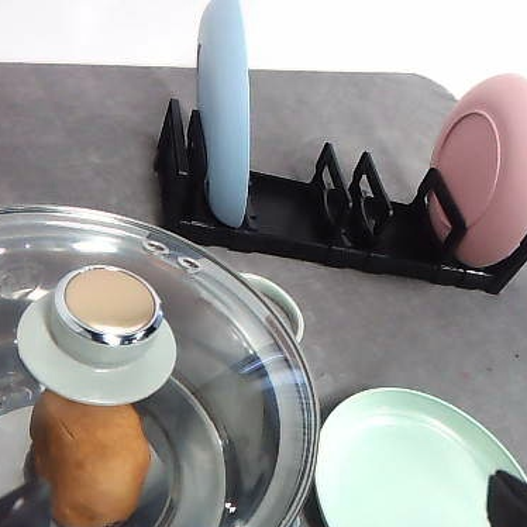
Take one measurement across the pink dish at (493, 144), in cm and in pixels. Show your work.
Physical size ≈ 17.3 cm
Edge pixels: (474, 86), (517, 244)
Size in the image = √((517 - 474)² + (244 - 86)²) = 164 px
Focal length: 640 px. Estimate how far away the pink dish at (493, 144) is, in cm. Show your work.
Distance from the camera = focal length × physical size / size in the image = 640 × 17.3 / 164 = 67.5 cm
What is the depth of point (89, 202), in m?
0.620
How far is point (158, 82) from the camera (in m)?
0.818
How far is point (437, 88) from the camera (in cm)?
114.4
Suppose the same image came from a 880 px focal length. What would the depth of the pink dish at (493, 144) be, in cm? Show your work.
Distance from the camera = focal length × physical size / size in the image = 880 × 17.3 / 164 = 92.8 cm
